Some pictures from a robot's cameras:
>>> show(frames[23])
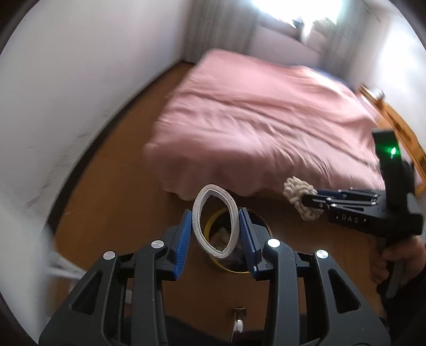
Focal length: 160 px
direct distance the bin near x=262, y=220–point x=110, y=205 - 746 mm.
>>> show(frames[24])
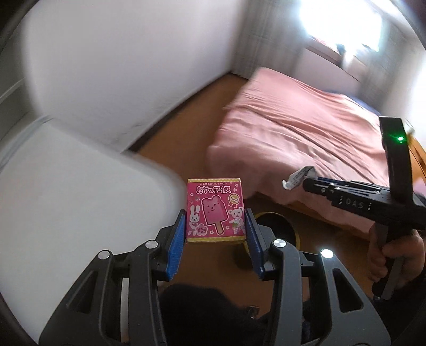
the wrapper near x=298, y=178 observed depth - 223 mm.
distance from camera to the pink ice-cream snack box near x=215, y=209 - 116 mm.
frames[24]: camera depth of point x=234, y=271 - 693 mm.
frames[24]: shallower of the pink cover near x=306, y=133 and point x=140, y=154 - The pink cover near x=306, y=133.
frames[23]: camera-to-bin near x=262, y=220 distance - 583 mm.
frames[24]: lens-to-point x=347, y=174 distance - 682 mm.
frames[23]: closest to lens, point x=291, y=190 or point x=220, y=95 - Point x=291, y=190.
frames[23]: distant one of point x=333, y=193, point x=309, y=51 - Point x=309, y=51.
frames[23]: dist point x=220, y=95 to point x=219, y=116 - 195 mm.
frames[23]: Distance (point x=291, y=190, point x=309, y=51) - 3067 mm.
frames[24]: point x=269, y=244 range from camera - 78 mm.
